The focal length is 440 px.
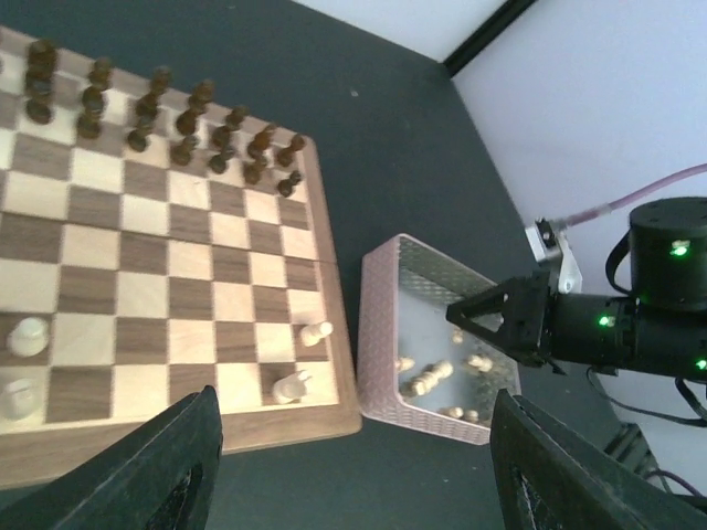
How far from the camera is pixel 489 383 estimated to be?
0.48 metres

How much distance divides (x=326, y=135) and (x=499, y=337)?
0.30 metres

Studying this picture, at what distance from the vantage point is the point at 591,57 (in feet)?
2.28

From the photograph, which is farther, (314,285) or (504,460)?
(314,285)

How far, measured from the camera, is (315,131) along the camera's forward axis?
49.1 centimetres

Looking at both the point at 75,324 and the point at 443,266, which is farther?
the point at 443,266

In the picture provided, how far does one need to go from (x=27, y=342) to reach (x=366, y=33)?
0.64 metres

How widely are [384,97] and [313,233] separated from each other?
1.087 ft

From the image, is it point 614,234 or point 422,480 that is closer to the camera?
point 422,480

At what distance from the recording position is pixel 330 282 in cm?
37.6

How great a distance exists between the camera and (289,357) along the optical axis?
12.69 inches

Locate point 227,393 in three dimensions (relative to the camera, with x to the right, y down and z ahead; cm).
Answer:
(-8.4, 8.2, 28.2)

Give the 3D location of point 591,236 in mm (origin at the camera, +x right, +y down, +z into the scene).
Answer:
(390, -51, 710)

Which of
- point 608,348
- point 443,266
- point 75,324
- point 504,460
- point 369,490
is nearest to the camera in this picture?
point 504,460

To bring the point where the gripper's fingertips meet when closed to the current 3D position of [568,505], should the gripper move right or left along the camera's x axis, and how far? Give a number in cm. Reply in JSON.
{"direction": "right", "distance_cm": 3.0}

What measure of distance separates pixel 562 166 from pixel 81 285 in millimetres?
731

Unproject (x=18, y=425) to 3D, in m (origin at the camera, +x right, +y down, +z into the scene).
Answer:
(-0.166, 0.078, 0.211)

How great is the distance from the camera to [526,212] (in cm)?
78.9

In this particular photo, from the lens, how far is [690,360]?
0.28 m

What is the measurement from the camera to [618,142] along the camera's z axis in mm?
675

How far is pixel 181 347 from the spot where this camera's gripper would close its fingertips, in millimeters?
212

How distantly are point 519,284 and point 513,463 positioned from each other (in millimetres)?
303

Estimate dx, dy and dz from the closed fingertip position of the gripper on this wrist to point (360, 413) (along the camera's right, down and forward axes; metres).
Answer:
(0.004, 0.092, 0.276)

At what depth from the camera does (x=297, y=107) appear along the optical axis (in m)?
0.49

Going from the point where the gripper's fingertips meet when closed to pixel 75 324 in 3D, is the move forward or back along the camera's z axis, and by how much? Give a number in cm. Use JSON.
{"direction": "forward", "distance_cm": 14.8}

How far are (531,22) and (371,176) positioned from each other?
49.6 cm

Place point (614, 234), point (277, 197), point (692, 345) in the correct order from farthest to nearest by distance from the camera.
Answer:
point (614, 234), point (277, 197), point (692, 345)
